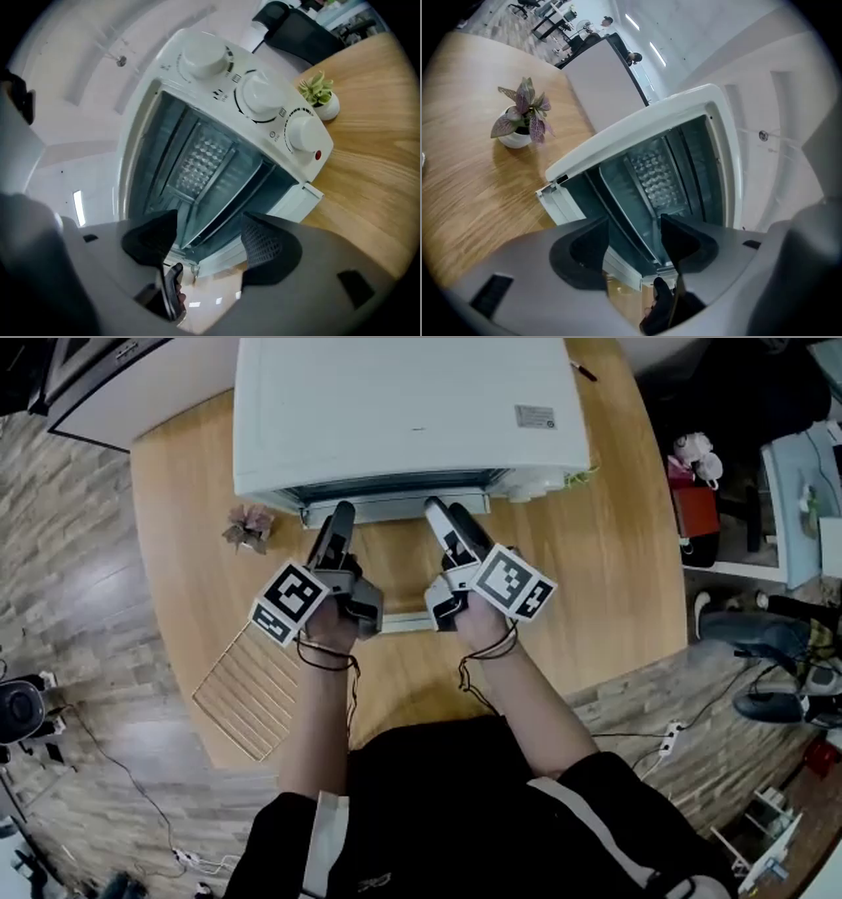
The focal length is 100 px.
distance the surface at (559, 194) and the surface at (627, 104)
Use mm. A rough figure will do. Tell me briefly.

Estimated: 380 millimetres.

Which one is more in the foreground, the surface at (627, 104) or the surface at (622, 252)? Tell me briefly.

Closer: the surface at (622, 252)

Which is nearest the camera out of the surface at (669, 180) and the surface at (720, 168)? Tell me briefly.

Should be the surface at (720, 168).

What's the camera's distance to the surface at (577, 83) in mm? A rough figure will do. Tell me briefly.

Maybe 322 millimetres.

